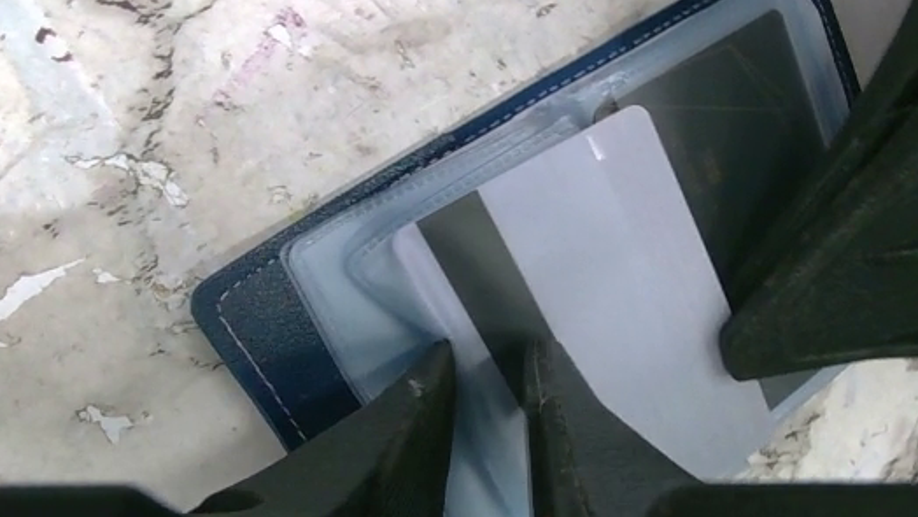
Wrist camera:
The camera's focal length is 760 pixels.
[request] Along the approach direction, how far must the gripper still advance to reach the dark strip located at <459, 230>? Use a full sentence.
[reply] Depth-wise, along the approach, the dark strip lies in front of the fingers by 0.6 inches.
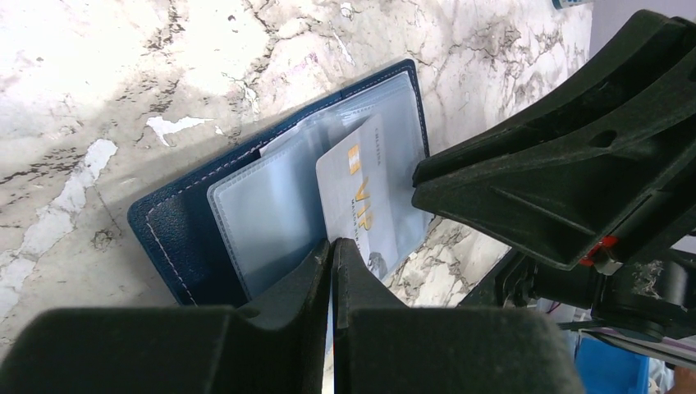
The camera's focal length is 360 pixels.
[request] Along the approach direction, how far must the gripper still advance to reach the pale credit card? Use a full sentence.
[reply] Depth-wise, along the approach, the pale credit card lies in front of the fingers by 1.1 inches.
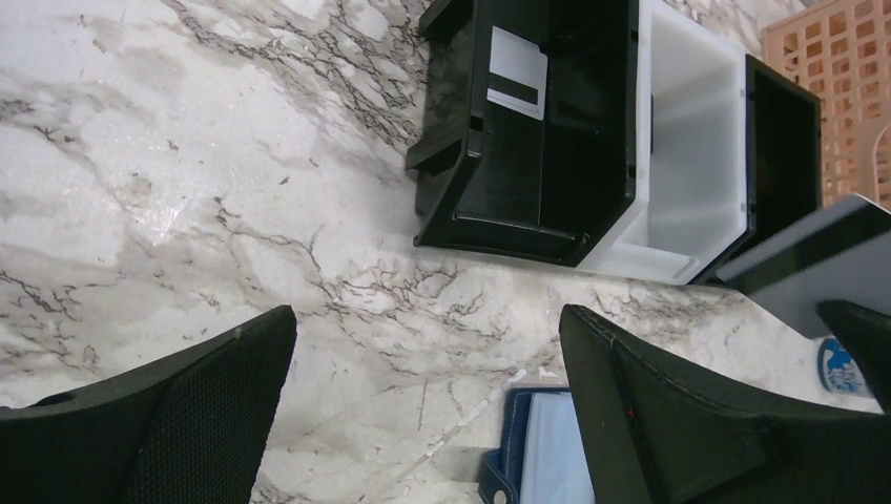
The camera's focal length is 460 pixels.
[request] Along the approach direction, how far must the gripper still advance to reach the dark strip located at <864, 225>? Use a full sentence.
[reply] Depth-wise, along the approach, the dark strip located at <864, 225> lies in front of the fingers by 1.2 inches.
